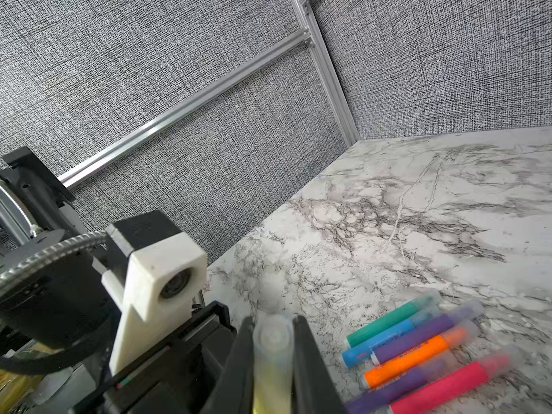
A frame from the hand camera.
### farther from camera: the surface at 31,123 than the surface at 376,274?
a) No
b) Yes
b) Yes

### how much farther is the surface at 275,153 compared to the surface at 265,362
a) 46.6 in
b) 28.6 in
b) 28.6 in

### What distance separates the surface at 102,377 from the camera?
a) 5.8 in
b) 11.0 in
a) 5.8 in

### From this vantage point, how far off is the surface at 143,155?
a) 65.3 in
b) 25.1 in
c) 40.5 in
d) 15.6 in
b) 25.1 in

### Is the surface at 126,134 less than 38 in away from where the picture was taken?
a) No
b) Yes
b) Yes

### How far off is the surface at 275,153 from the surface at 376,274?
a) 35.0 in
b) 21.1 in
b) 21.1 in

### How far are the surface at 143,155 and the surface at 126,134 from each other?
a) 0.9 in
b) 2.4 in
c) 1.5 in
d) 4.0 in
b) 2.4 in

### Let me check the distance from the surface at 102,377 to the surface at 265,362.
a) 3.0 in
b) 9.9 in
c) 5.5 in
c) 5.5 in

